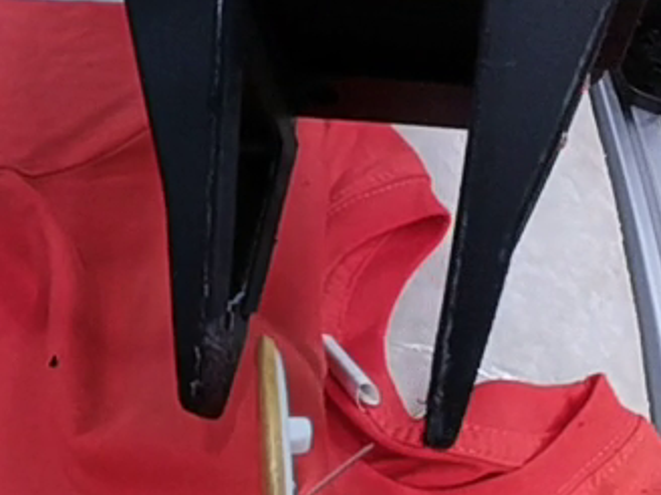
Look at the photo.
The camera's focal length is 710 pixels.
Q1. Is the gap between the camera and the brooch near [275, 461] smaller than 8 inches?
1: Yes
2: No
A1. 1

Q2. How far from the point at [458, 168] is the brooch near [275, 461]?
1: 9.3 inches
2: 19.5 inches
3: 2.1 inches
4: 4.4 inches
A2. 1

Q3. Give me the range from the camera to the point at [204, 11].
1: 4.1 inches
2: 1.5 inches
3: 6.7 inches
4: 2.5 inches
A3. 1

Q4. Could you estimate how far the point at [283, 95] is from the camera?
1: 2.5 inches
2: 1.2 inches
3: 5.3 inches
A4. 3

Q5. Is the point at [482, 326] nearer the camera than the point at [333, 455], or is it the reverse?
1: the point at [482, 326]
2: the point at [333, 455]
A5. 1

